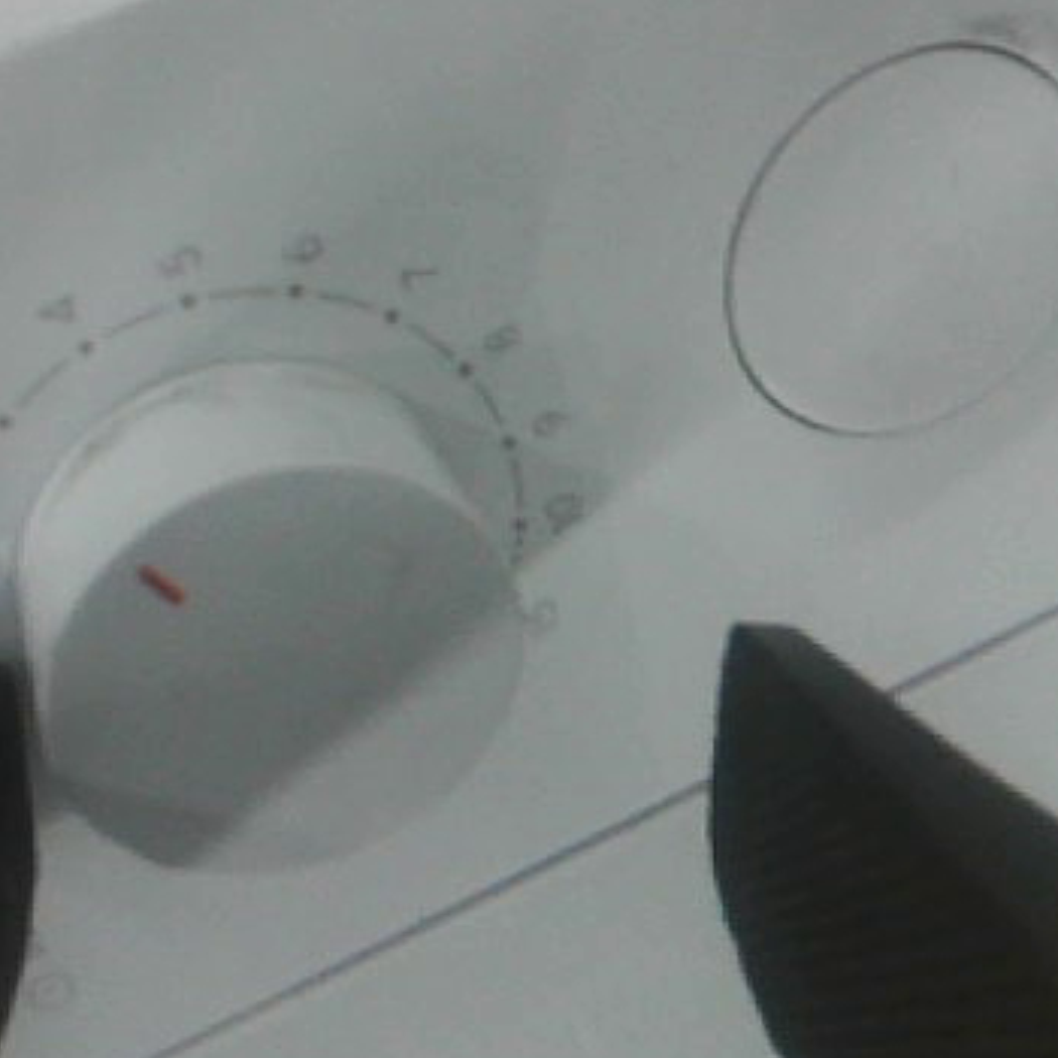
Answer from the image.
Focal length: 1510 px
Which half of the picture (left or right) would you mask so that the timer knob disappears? Left.
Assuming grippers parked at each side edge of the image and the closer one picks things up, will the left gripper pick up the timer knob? Yes.
